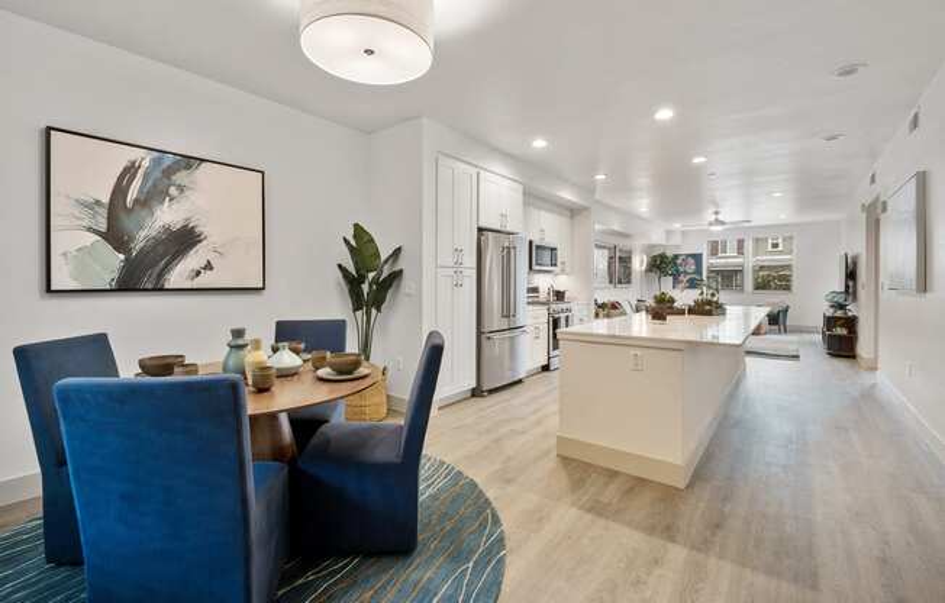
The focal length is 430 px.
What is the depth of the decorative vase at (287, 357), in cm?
205.5
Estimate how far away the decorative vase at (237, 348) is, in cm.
195.1
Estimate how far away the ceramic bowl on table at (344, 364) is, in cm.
199.1
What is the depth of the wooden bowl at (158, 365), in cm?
182.3
